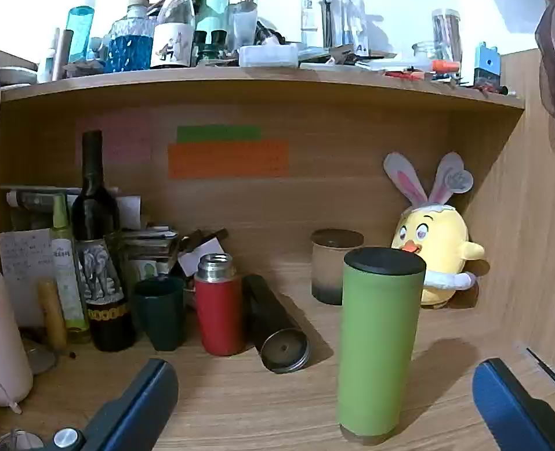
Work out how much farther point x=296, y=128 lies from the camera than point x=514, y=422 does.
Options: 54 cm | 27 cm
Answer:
54 cm
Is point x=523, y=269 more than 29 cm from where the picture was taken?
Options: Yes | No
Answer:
Yes
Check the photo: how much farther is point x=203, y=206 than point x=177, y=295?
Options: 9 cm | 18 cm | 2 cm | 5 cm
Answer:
18 cm
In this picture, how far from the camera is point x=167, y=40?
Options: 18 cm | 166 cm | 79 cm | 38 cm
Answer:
38 cm
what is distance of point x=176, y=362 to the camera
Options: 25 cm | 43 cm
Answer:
43 cm
